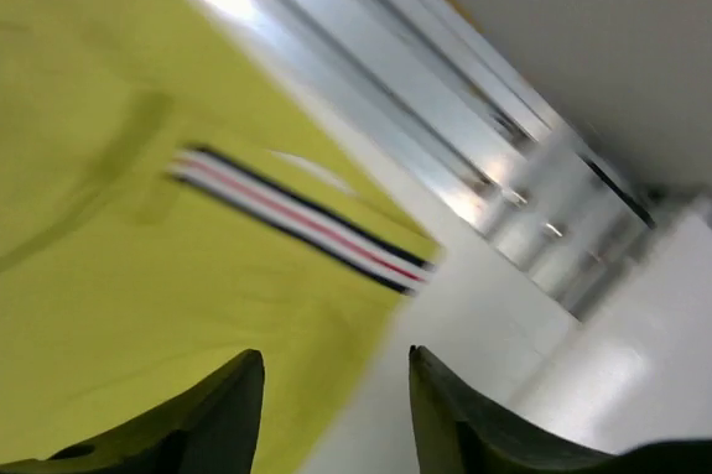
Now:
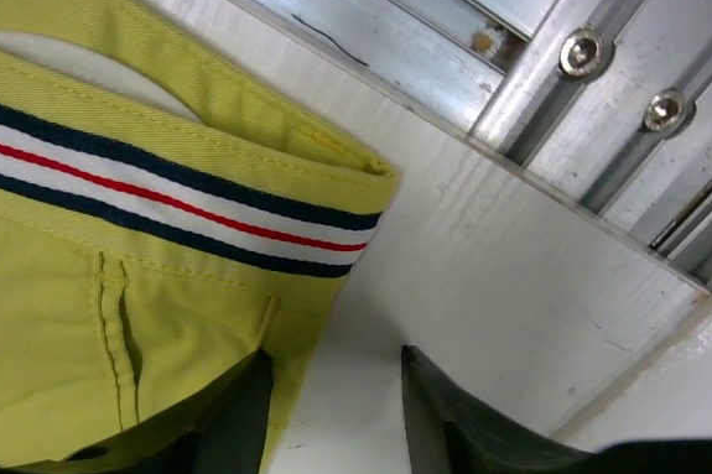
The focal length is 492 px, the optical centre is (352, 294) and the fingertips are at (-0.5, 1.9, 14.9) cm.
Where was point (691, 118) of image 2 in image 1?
[572, 238]
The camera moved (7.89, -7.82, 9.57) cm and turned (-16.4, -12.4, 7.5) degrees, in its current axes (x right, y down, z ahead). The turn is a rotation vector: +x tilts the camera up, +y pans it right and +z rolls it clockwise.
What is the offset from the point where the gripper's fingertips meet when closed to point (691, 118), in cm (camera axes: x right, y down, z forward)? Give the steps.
In image 1: (572, 238)
Lens distortion: small
With the camera's turn undone = (572, 238) rotated by (16.4, 12.4, -7.5) degrees = (724, 22)
Shift in y = 22 - 118 = -96 px
Pixels from centre = 22 - 294 = -272 px
Depth = (focal length · move down - pixels from centre · move ahead) / shift = (492 · (-7.82) - (-272) · 9.57) / (-96) = (-3847.44 - (-2603.04)) / (-96) = -1244.4 / (-96) = 13.0 cm
Right of the camera ≈ 9.1 cm
Down from the camera ≈ -4.7 cm
Offset = (right, down, depth) - fingertips = (9.1, -4.7, 13.0) - (-0.5, 1.9, 14.9) = (9.6, -6.6, -1.9) cm
Between the fingers? no
